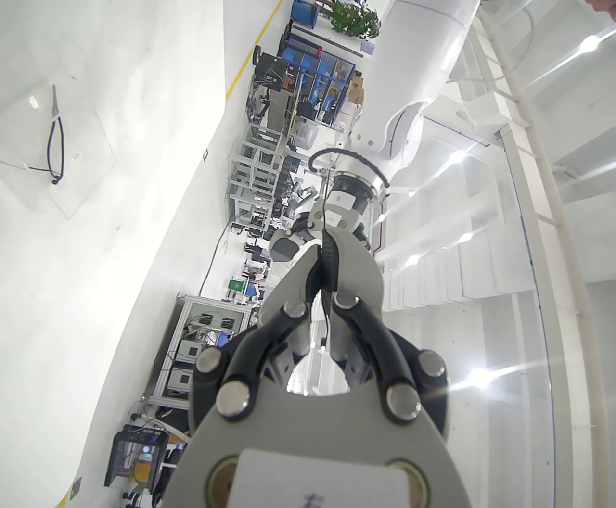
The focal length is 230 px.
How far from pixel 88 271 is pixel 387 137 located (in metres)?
0.482

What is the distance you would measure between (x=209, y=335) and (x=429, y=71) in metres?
3.697

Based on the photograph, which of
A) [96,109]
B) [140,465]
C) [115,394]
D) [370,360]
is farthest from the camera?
[140,465]

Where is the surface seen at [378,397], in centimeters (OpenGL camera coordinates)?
(1.6, -4.0, -5.9)

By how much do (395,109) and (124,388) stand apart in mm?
3007

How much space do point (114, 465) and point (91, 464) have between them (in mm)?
615

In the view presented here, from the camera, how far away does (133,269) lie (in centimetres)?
45.9

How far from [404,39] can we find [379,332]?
297mm

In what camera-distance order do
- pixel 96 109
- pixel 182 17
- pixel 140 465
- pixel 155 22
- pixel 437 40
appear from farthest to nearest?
pixel 140 465
pixel 182 17
pixel 155 22
pixel 96 109
pixel 437 40

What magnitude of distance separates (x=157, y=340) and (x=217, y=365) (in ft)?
10.996

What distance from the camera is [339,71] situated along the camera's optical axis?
4.656 metres

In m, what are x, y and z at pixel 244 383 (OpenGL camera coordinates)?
(-0.019, -0.038, -0.061)

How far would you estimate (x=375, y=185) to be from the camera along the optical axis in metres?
0.310

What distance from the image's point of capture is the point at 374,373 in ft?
0.223

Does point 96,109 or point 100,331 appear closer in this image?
point 96,109

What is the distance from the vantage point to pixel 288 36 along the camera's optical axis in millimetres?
4485

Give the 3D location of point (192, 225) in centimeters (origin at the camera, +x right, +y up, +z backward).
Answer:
(-151.8, 23.1, -279.1)

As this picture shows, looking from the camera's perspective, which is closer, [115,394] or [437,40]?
[437,40]

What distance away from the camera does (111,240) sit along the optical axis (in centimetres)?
36.6

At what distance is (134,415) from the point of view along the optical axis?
2355 millimetres

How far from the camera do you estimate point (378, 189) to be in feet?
1.041

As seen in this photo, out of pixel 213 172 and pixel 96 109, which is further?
pixel 213 172

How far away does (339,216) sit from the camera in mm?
301
